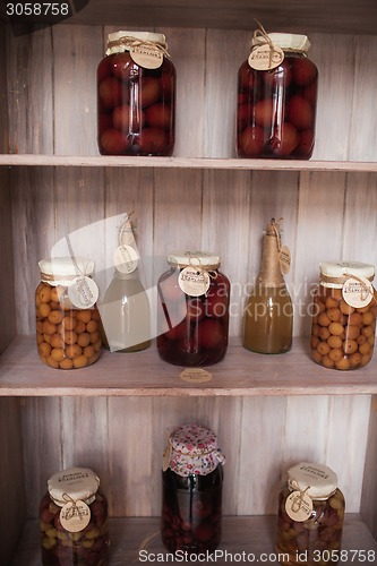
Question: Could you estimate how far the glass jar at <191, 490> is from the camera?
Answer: about 5ft

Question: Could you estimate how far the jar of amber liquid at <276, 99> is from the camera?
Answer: about 4ft

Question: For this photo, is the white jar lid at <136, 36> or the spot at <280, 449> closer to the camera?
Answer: the white jar lid at <136, 36>

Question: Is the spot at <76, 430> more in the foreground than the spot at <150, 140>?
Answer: nope

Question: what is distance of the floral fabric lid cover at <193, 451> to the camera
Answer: about 4ft

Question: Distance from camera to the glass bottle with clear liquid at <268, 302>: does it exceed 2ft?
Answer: yep

